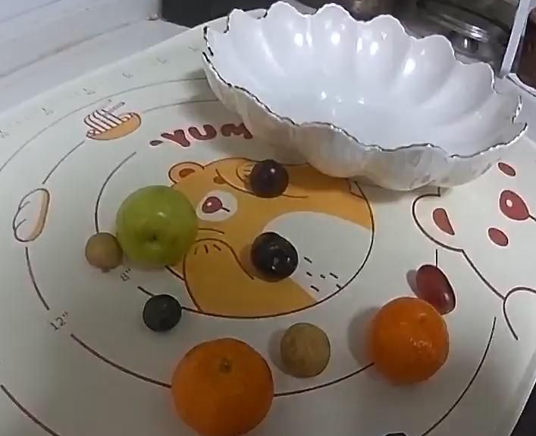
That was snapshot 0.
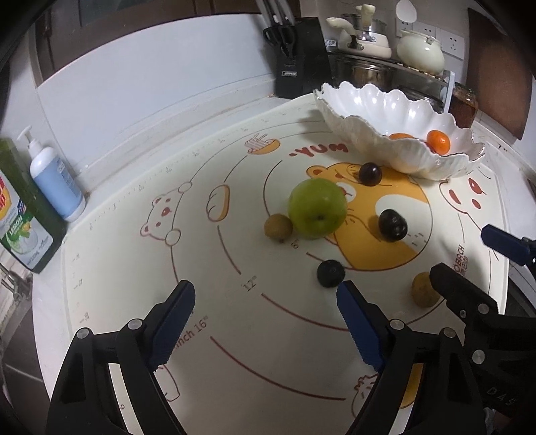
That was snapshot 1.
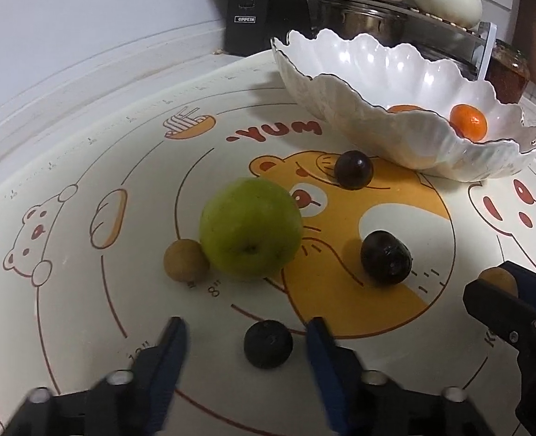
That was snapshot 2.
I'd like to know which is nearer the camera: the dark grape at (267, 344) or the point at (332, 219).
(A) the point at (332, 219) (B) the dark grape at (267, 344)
B
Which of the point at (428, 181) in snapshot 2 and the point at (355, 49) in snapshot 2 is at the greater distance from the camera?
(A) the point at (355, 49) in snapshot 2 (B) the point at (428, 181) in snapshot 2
A
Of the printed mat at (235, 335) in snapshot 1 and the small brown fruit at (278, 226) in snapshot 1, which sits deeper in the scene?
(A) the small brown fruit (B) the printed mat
A
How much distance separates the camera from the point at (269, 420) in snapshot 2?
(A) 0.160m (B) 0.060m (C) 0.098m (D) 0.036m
C
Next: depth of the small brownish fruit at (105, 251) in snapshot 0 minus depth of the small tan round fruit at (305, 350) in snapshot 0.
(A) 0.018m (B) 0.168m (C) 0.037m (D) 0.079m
C
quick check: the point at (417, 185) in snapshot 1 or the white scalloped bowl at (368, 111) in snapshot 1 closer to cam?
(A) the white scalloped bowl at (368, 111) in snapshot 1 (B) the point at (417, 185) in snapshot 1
B
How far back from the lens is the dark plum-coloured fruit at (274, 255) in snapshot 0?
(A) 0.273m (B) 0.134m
A
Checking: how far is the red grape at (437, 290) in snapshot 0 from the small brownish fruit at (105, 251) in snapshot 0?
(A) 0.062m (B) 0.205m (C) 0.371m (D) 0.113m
B
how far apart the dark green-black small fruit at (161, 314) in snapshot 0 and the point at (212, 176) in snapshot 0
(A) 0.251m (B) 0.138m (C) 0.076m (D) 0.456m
B
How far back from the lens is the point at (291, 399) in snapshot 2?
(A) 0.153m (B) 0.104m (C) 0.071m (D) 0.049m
B
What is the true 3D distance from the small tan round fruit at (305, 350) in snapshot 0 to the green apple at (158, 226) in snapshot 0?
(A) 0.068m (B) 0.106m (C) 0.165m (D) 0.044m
B
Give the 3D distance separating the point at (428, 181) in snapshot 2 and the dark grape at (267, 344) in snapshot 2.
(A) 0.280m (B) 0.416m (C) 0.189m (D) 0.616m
C
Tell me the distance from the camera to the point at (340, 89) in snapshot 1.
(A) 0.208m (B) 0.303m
B
